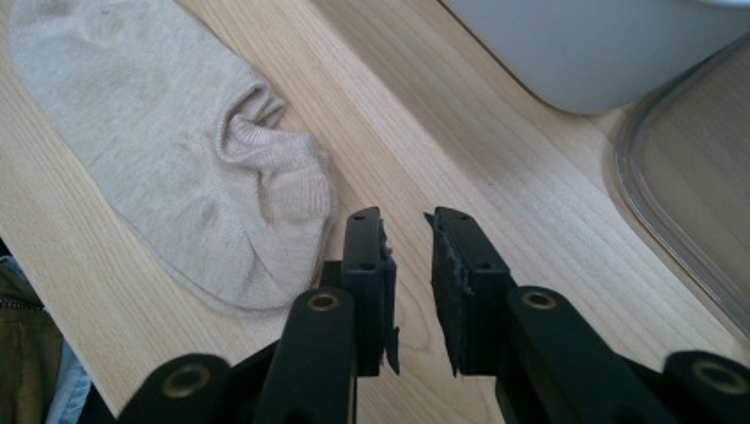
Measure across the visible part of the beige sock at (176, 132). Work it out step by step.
Actual size: about 8.7 cm
Endpoints: (102, 191), (255, 71)
Size in the image = sqrt((255 - 102)^2 + (191 - 71)^2) = 194 px
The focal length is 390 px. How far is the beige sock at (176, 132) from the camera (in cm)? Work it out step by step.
Distance = focal length * actual size / size in the image = 390 * 8.7 / 194 = 17.5 cm
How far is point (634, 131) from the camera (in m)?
0.163
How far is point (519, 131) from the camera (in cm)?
16.6
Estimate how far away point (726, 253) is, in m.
0.154
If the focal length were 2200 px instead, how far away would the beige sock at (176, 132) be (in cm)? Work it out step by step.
Distance = focal length * actual size / size in the image = 2200 * 8.7 / 194 = 98.7 cm
